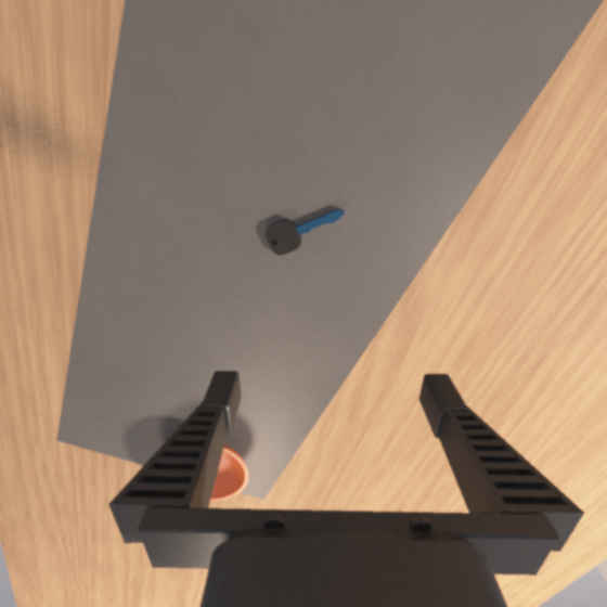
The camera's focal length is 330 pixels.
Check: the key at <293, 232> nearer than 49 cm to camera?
yes
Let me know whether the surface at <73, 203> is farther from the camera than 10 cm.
yes
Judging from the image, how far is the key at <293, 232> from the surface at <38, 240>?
16.6 cm
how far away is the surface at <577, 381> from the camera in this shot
26.4 cm
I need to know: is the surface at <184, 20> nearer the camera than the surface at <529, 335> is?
yes
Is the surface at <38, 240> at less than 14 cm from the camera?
no
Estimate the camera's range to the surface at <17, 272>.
22.6 cm
